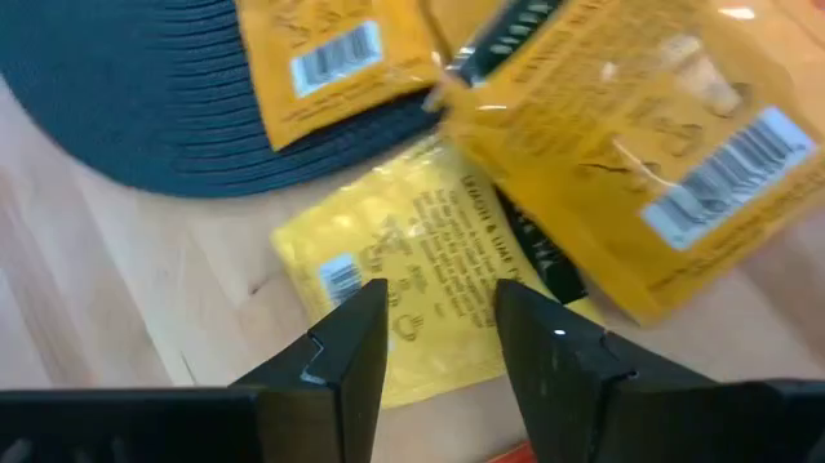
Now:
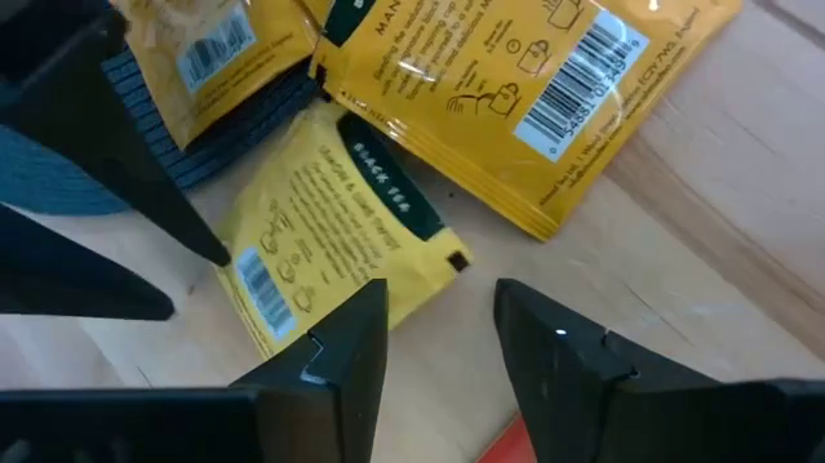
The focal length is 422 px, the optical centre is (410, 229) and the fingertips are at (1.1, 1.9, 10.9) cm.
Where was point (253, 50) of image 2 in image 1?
[374, 68]
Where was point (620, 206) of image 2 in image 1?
[746, 306]
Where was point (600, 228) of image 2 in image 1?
[717, 324]
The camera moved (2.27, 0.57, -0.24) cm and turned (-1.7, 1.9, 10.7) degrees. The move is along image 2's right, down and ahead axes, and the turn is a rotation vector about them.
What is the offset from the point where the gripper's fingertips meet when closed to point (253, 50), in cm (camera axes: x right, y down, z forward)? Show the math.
Match in image 1: (374, 68)
Lens distortion: small
With the camera's turn undone = (374, 68) rotated by (1.7, -1.9, -10.7) degrees = (328, 64)
Shift in x = 328 - 253 = 75 px
Pixels from centre = 328 - 410 = -82 px
Depth = (focal length · move right - pixels from centre · move ahead) / shift = (422 · 2.27 - (-82) · (-0.24)) / 75 = (957.94 - 19.68) / 75 = 938.26 / 75 = 12.5 cm
Right of the camera = (x - centre x) · depth / focal length = (253 - 410) · 12.5 / 422 = -4.7 cm
Down from the camera = (y - centre y) · depth / focal length = (50 - 229) · 12.5 / 422 = -5.3 cm
Offset = (right, down, depth) - fingertips = (-4.7, -5.3, 12.5) - (1.1, 1.9, 10.9) = (-5.8, -7.2, 1.6) cm
Is that point where the fingertips would close? no
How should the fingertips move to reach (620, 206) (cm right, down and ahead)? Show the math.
Match in image 1: (746, 306)
Lens distortion: small
With the camera's turn undone = (746, 306) rotated by (1.7, -1.9, -10.7) degrees = (730, 231)
Shift in x = 730 - 620 = 110 px
Pixels from centre = 730 - 410 = 320 px
Depth = (focal length · move right - pixels from centre · move ahead) / shift = (422 · 2.27 - 320 · (-0.24)) / 110 = (957.94 - (-76.8)) / 110 = 1034.74 / 110 = 9.4 cm
Right of the camera = (x - centre x) · depth / focal length = (620 - 410) · 9.4 / 422 = 4.7 cm
Down from the camera = (y - centre y) · depth / focal length = (206 - 229) · 9.4 / 422 = -0.5 cm
Offset = (right, down, depth) - fingertips = (4.7, -0.5, 9.4) - (1.1, 1.9, 10.9) = (3.6, -2.4, -1.5) cm
Is that point where the fingertips would close? no
